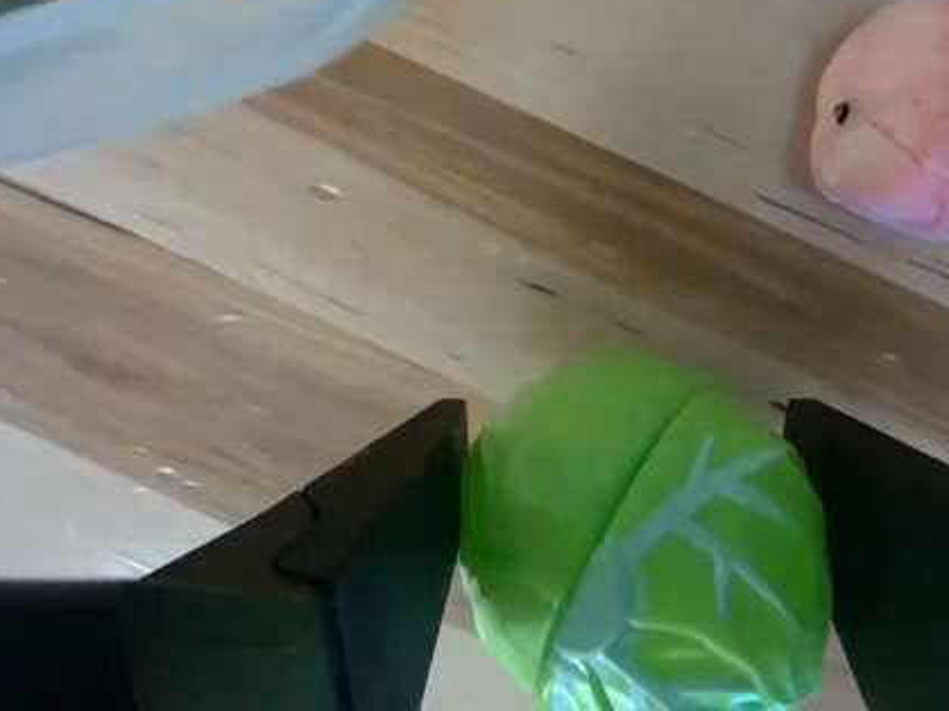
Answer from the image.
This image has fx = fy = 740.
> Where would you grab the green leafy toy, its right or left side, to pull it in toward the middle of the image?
Left.
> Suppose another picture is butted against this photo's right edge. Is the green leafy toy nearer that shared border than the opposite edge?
Yes.
